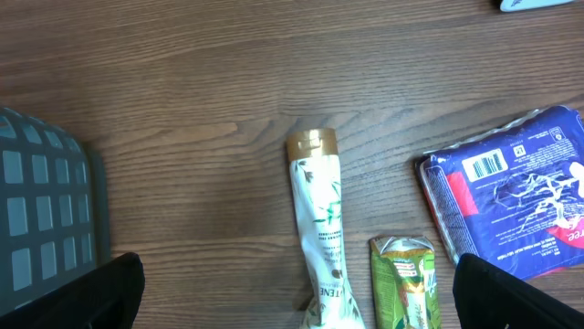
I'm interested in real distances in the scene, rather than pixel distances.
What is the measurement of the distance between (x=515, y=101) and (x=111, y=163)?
43.7 centimetres

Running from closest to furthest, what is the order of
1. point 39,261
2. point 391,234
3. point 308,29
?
1. point 39,261
2. point 391,234
3. point 308,29

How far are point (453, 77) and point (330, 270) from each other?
0.763 ft

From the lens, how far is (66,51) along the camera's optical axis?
34.3 cm

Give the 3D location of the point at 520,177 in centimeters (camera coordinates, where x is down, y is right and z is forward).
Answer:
(1.0, 18.7, 24.1)

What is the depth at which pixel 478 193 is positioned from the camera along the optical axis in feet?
0.802

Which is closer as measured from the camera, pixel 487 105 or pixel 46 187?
pixel 46 187

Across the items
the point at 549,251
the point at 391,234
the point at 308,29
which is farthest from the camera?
the point at 308,29

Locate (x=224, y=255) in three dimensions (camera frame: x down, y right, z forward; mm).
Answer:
(95, -73, 314)

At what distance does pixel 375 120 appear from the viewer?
311 millimetres

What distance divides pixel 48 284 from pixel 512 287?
0.954 ft

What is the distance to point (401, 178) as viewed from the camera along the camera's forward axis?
1.001ft

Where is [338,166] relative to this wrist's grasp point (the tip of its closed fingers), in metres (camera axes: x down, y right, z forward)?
(-0.033, 0.042, 0.175)

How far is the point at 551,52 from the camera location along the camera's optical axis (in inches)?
11.88

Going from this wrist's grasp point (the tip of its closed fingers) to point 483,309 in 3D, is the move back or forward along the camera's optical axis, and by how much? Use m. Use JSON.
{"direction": "back", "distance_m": 0.022}

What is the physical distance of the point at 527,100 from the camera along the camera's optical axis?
301 millimetres

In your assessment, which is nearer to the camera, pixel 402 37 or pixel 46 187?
pixel 46 187

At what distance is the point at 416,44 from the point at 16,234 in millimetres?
383

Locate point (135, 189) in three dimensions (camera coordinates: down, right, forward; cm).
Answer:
(2.6, -17.4, 32.5)

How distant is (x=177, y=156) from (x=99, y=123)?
0.333 ft

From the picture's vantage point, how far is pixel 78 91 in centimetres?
33.8

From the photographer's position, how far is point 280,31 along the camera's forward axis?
1.065 feet

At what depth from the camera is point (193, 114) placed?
326 mm

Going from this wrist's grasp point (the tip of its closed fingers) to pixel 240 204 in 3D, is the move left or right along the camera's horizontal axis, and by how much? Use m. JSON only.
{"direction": "left", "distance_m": 0.055}

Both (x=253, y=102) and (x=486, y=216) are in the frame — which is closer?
(x=486, y=216)

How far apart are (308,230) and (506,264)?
165 millimetres

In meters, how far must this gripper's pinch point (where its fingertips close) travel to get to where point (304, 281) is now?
0.228
